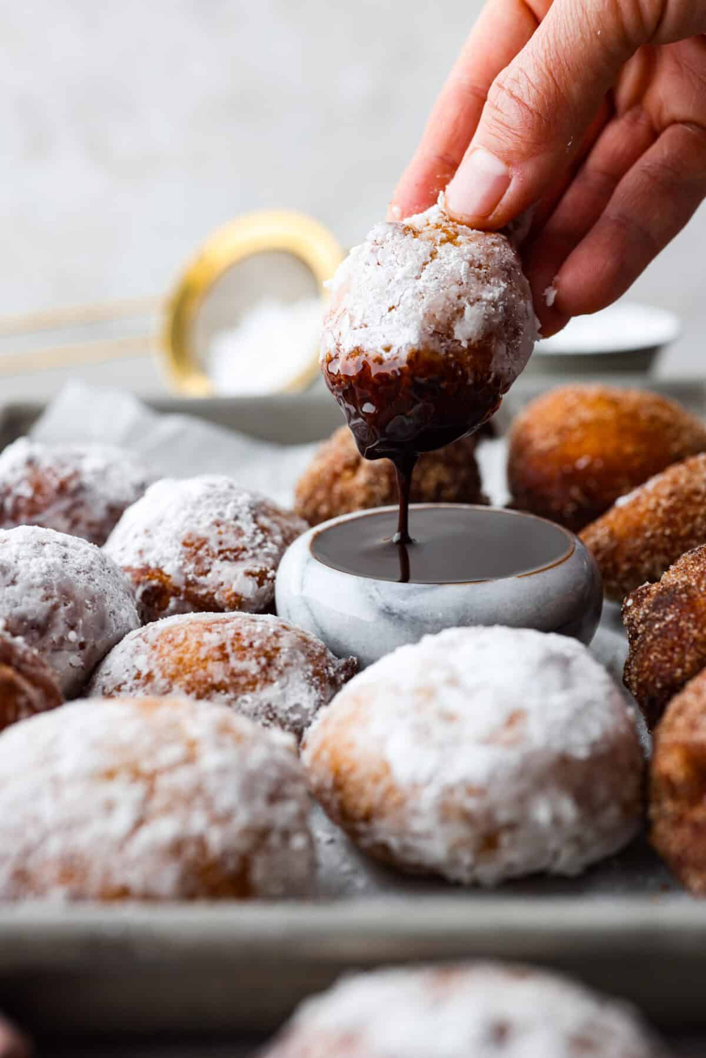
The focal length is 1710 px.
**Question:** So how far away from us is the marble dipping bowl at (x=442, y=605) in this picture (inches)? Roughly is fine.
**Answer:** The range from the camera to the marble dipping bowl at (x=442, y=605) is 13 in.

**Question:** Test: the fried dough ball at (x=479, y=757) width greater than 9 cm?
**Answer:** No

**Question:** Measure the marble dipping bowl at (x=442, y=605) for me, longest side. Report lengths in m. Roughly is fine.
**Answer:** The real-world length of the marble dipping bowl at (x=442, y=605) comes to approximately 0.06 m.

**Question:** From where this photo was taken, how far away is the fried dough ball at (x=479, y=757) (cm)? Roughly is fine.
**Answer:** The depth of the fried dough ball at (x=479, y=757) is 27 cm.

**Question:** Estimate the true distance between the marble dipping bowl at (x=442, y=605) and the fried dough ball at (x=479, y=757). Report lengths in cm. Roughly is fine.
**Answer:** The distance of the marble dipping bowl at (x=442, y=605) from the fried dough ball at (x=479, y=757) is about 6 cm.

